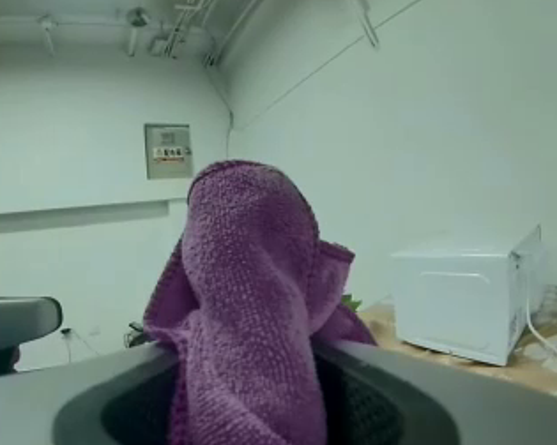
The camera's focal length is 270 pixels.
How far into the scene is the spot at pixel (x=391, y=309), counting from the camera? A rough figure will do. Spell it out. Ninety-two centimetres
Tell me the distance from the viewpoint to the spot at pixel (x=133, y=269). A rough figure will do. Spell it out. Two hundred twenty-three centimetres
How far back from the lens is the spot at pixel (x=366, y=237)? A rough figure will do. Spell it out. One hundred fifty-nine centimetres
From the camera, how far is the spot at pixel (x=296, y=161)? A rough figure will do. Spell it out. Two hundred centimetres
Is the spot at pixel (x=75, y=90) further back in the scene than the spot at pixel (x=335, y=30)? Yes
